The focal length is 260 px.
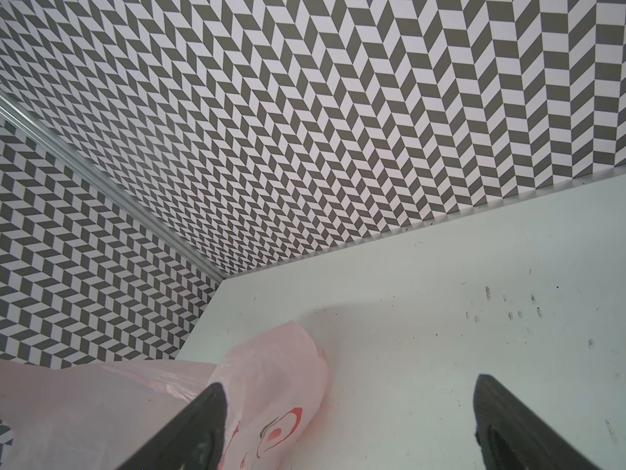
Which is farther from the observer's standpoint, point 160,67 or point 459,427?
point 160,67

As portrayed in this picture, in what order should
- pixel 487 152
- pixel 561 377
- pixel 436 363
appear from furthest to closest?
pixel 487 152 > pixel 436 363 > pixel 561 377

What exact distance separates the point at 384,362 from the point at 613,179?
381 millimetres

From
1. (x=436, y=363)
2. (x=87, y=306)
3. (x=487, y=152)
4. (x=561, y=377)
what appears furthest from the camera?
(x=87, y=306)

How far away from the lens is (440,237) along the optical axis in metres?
0.434

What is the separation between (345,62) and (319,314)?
39.0 cm

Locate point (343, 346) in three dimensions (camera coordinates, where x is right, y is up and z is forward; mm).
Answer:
(50, -165, 413)

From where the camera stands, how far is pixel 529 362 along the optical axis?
10.56 inches

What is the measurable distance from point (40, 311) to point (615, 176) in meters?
1.072

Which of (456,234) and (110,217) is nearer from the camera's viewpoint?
(456,234)

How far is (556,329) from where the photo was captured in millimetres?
270

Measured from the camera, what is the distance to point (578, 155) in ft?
1.243

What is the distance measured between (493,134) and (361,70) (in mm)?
226

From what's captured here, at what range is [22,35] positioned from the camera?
0.493 meters

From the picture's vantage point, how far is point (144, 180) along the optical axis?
2.241ft

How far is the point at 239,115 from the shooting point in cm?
48.8

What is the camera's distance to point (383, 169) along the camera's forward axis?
48.9 cm

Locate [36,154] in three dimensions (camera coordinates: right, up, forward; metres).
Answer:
(-0.638, 0.174, 0.645)

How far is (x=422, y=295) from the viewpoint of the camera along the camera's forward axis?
15.27 inches

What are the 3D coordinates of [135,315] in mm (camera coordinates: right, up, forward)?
(-485, -207, 743)

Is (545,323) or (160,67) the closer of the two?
(545,323)

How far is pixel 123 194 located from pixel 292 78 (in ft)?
1.966

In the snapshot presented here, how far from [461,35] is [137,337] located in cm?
92.9
